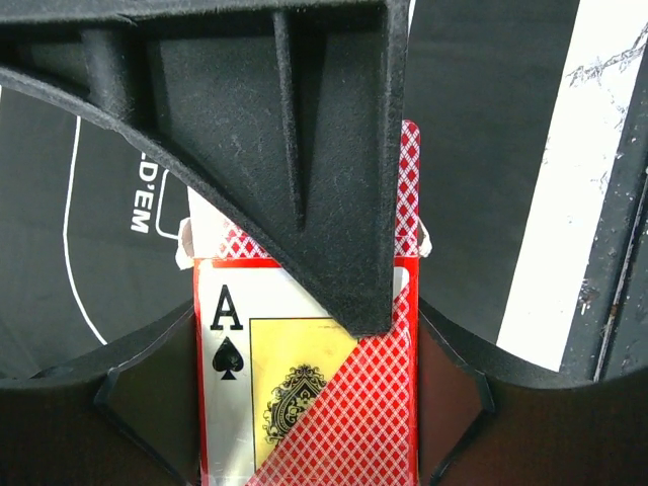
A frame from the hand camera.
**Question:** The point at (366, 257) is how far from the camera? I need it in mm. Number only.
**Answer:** 102

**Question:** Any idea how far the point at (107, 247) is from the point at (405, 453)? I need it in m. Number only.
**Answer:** 0.418

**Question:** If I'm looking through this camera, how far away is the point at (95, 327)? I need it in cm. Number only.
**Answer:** 43.9

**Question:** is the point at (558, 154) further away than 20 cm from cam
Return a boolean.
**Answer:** True

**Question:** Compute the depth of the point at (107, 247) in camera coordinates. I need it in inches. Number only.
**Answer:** 16.9

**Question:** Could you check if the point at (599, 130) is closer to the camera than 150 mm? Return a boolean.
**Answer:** False

